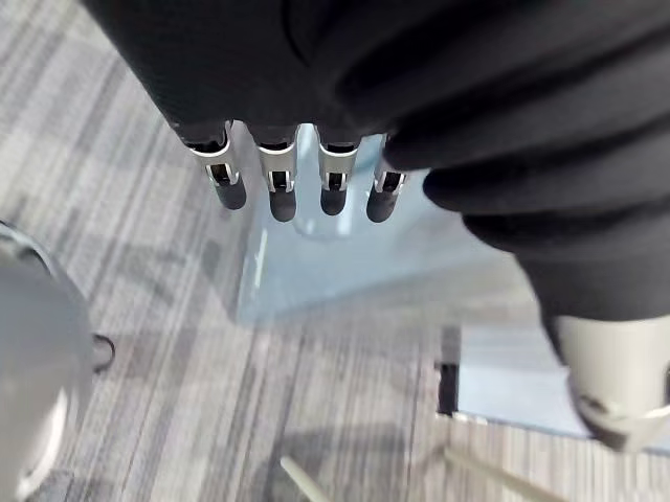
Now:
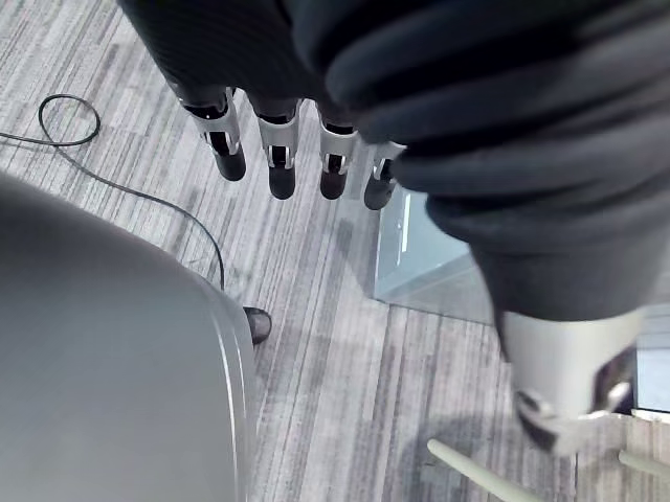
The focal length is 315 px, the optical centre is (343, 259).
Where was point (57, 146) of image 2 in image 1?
out of view
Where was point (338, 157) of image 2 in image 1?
moved
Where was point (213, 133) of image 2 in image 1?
on the gripper
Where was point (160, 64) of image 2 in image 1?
on the gripper
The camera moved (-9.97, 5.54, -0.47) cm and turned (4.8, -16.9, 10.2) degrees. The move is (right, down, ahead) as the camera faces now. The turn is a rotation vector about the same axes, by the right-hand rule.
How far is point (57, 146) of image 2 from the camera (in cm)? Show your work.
Match in image 1: out of view, so can't triangulate
Depth by eye: about 62.7 cm
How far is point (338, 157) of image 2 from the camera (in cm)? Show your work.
Match in image 1: it moved, so can't triangulate
Depth by eye: about 17.3 cm
